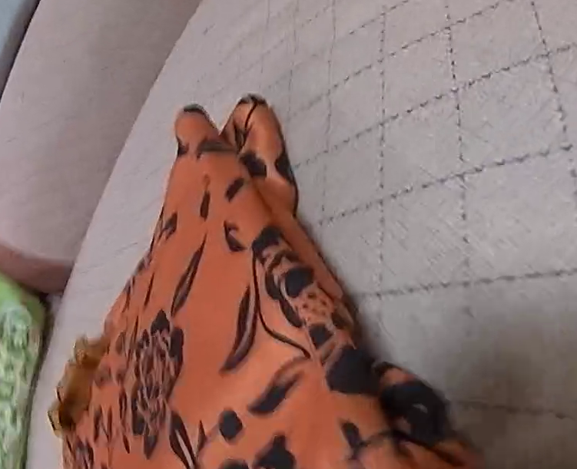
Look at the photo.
How far is pixel (87, 391) from where the picture was taken? Report lengths in cm. No need to be exact. Just the number.
=> 36
how much deeper in the frame is pixel (74, 211) than pixel (530, 359)
Report lengths in cm. No need to be exact. Just the number.
=> 60
camera to pixel (302, 65) distance pls
Report lengths in cm. No need to be exact. Just the number.
=> 26
Looking at this photo, what's the depth of pixel (543, 109)? Report lengths in cm. No need to be exact. Just the number.
=> 12
what depth is pixel (360, 322) at
Report lengths in cm. No need to be exact. Just the number.
=> 16
How far does pixel (424, 423) sit from pixel (543, 109)? Report lengths in cm. No need to be exact. Just the number.
=> 10
What's the camera depth reading for pixel (424, 423)? Report lengths in cm. No need to be exact. Just the number.
=> 11
